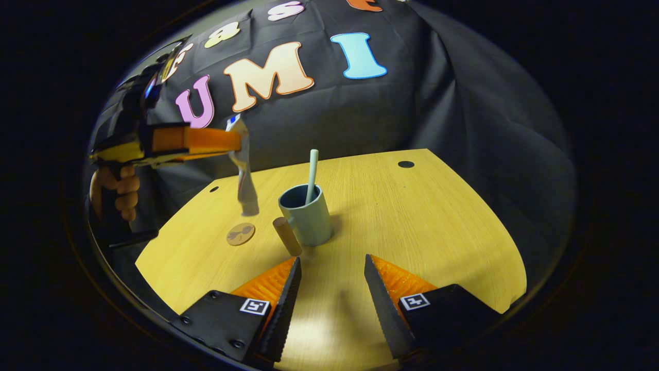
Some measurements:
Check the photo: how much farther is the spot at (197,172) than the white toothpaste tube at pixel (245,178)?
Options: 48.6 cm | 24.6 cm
48.6 cm
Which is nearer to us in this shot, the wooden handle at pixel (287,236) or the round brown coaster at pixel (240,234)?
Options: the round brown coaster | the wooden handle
the wooden handle
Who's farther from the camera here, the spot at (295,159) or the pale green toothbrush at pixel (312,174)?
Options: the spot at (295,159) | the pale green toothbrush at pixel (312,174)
the spot at (295,159)
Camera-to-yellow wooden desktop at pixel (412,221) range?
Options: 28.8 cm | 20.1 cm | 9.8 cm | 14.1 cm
28.8 cm
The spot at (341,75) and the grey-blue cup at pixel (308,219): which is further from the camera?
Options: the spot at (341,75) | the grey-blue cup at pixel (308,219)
the spot at (341,75)
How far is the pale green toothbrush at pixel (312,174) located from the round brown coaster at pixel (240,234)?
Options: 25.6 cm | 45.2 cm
25.6 cm
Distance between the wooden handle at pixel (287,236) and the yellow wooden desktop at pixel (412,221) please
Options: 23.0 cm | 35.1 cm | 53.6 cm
23.0 cm
